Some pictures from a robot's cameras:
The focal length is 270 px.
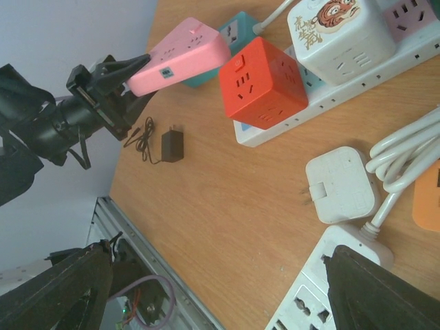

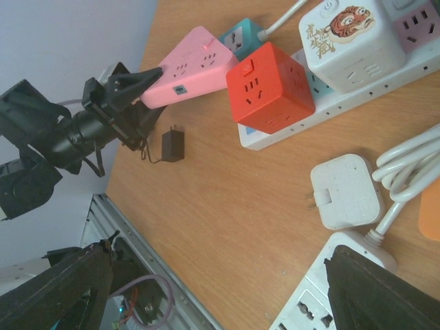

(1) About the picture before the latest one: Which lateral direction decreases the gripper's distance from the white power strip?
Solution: right
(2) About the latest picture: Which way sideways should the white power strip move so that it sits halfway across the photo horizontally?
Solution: left
